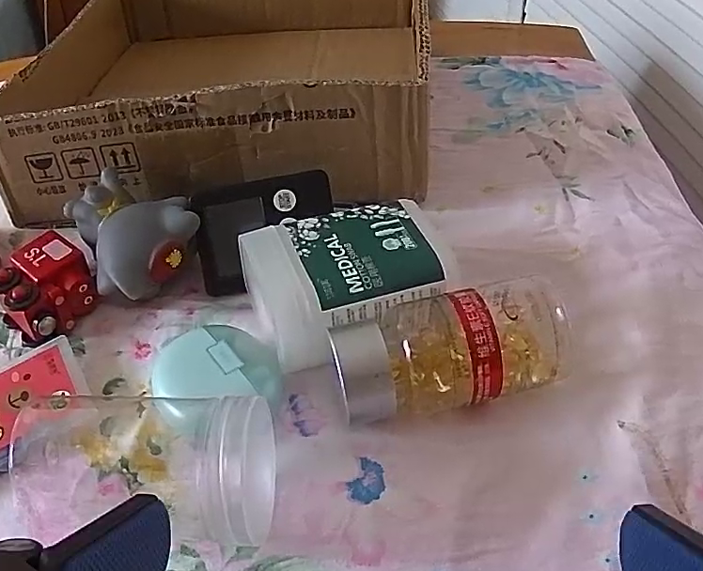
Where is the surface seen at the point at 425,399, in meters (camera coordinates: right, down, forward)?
(0.028, 0.043, 0.260)

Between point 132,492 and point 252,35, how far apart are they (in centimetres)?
41.1

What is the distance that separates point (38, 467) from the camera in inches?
10.73

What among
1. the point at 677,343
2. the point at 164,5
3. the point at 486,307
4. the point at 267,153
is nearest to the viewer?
the point at 486,307

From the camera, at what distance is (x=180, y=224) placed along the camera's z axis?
324mm

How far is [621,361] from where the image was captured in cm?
29.1

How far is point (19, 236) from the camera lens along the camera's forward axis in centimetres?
38.8

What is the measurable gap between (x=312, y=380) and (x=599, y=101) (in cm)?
30.5

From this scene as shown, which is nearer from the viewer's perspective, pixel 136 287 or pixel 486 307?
pixel 486 307

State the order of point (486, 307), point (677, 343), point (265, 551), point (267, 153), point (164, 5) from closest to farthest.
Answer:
point (265, 551), point (486, 307), point (677, 343), point (267, 153), point (164, 5)

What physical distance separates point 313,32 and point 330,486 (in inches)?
16.03

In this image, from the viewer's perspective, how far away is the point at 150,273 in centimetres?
32.1

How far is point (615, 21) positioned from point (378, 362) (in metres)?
0.58

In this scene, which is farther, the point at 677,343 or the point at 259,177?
the point at 259,177

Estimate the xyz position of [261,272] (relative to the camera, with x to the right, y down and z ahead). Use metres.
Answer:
(-0.037, -0.005, 0.289)

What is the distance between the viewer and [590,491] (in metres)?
0.25

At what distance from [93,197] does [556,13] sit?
663mm

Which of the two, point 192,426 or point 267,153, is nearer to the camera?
point 192,426

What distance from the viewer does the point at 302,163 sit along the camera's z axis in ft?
1.19

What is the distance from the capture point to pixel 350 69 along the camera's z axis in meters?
0.49

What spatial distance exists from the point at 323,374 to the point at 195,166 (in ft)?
0.46

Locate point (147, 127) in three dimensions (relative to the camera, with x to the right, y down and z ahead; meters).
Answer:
(-0.106, -0.083, 0.347)

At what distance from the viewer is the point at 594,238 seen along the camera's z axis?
352 mm
